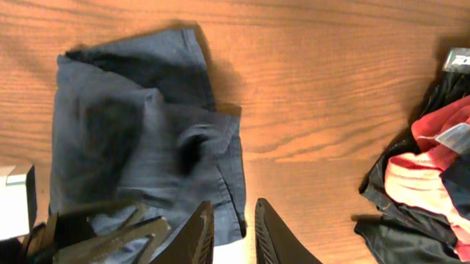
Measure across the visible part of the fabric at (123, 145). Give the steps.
Real size: about 25.3 cm
Opposite edges: (52, 152), (238, 136)
Size in pixels = sqrt((238 - 52)^2 + (152 - 136)^2) = 187 px
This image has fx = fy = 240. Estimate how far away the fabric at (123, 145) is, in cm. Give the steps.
Depth = focal length * real size / size in pixels = 240 * 25.3 / 187 = 32.5 cm
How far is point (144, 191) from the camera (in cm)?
30.9
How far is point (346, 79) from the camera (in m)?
0.339
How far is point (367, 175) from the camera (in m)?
0.354
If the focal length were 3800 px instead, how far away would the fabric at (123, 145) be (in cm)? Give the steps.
Depth = focal length * real size / size in pixels = 3800 * 25.3 / 187 = 514.1 cm
